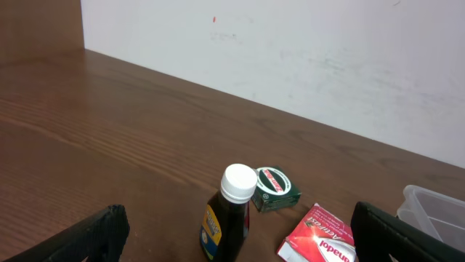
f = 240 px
| TCP centering move for the red-and-white box seen at (318, 242) | right 92 mm, down 148 mm |
| the green box seen at (277, 195) distance along gripper axis | 174 mm |
| tip-to-small dark bottle offset | left 7 mm, down 91 mm, forward 81 mm |
| sideways alignment to the green box seen at (277, 195) | right 58 mm |
| the red-and-white box seen at (318, 242) depth estimate | 255 mm |
